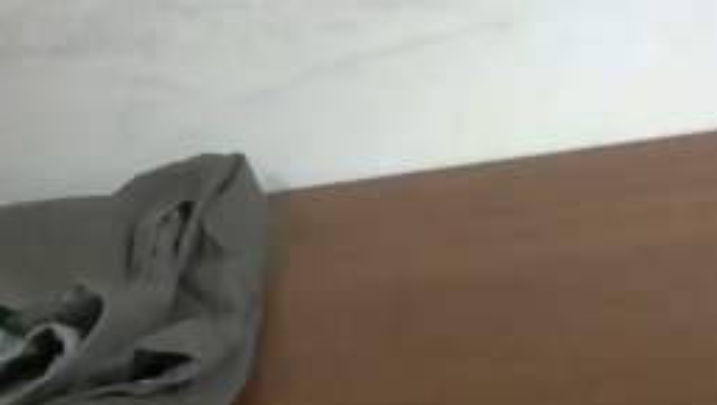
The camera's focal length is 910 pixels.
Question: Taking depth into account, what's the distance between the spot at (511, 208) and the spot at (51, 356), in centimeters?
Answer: about 30.2 centimetres

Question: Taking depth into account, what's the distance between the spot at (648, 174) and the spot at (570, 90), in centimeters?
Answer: about 7.7 centimetres

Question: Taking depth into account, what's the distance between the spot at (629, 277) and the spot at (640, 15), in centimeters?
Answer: about 20.8 centimetres

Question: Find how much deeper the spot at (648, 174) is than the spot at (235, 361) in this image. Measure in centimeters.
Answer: about 18.5 centimetres

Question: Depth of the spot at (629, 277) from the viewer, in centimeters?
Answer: about 48.7 centimetres

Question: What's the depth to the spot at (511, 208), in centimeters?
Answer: about 57.5 centimetres

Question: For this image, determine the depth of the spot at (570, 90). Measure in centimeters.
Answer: about 62.9 centimetres

